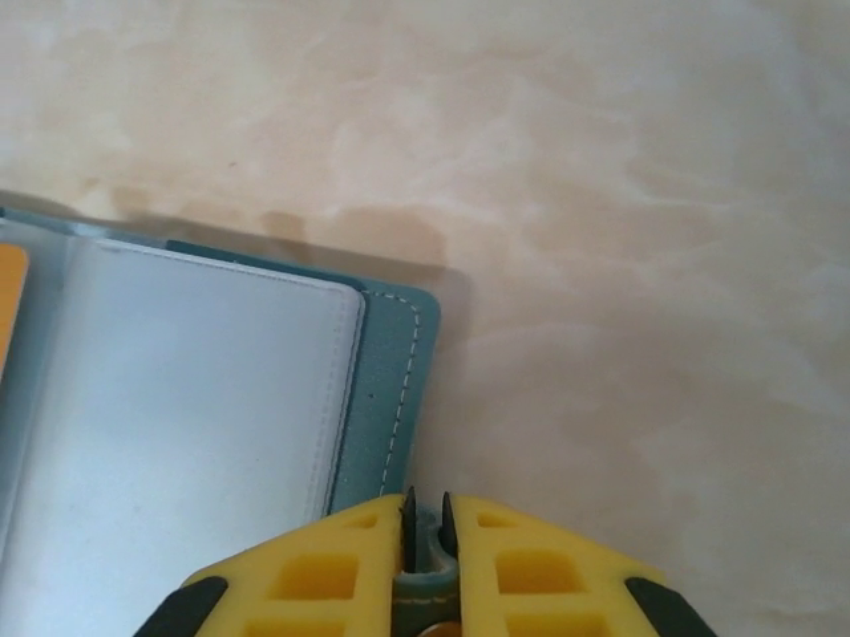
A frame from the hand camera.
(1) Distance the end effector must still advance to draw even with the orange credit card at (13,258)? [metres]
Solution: 0.027 metres ahead.
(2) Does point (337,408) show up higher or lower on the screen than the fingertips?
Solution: Point (337,408) is higher in the image.
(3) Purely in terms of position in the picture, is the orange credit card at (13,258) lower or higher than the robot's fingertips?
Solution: The orange credit card at (13,258) is higher in the picture.
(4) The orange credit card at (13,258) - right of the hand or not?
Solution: no
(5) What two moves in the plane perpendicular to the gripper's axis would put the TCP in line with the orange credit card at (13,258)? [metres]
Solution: It's 0.080 metres to the left and 0.041 metres up in the gripper's frame.
